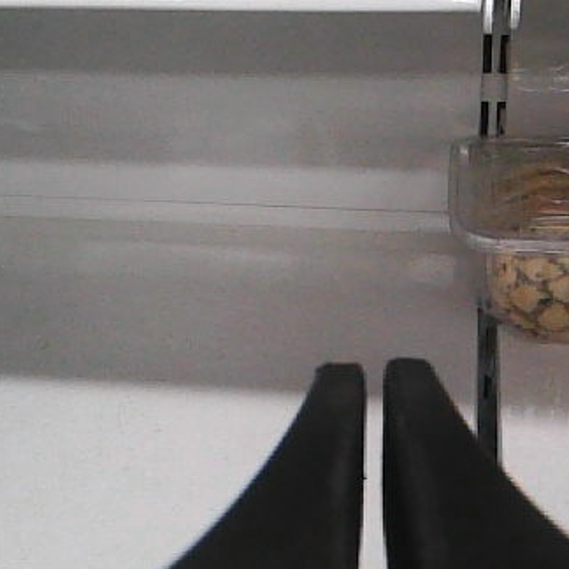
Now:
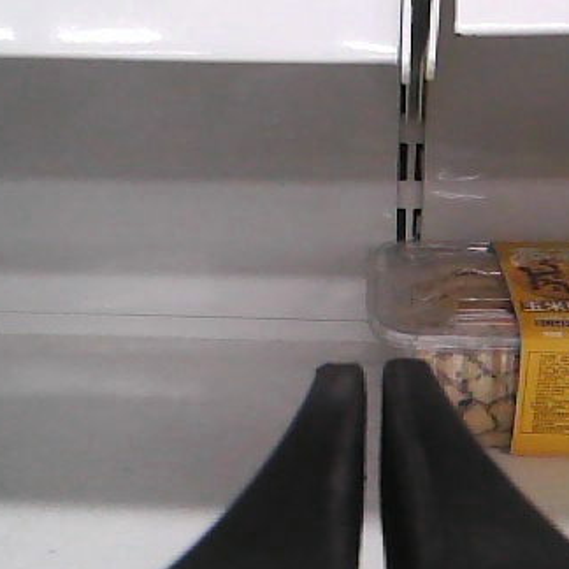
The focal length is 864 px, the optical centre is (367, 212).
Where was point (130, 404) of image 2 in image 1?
[224, 292]
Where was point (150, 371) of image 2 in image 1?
[240, 259]
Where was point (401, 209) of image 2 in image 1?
[484, 102]
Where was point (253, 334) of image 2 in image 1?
[338, 224]
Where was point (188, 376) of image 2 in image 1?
[277, 265]
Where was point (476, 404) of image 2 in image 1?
[556, 303]
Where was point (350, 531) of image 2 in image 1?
on the gripper
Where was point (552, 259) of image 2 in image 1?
out of view
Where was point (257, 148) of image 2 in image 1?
[339, 41]
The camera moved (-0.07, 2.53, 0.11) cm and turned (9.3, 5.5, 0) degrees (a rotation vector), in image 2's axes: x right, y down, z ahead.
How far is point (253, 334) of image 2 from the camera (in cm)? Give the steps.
Match in image 1: (338, 224)
Lens distortion: small
Without the rotation = (338, 224) rotated by (-9.3, -5.5, 0) degrees = (253, 367)
Disparity in y = 367 - 334 = 33 px
Pixels from centre = 367 - 212 = 155 px
Depth = (focal length · move down - pixels from centre · move ahead) / disparity = (864 · 2.53 - 155 · 0.11) / 33 = (2185.92 - 17.05) / 33 = 2168.87 / 33 = 65.7 cm
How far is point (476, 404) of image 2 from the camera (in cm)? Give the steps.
Match in image 1: (556, 303)
Lens distortion: small
Without the rotation = (556, 303) rotated by (-9.3, -5.5, 0) degrees = (475, 446)
Disparity in y = 446 - 404 = 42 px
Pixels from centre = 446 - 212 = 234 px
Depth = (focal length · move down - pixels from centre · move ahead) / disparity = (864 · 2.53 - 234 · 0.11) / 42 = (2185.92 - 25.74) / 42 = 2160.18 / 42 = 51.4 cm
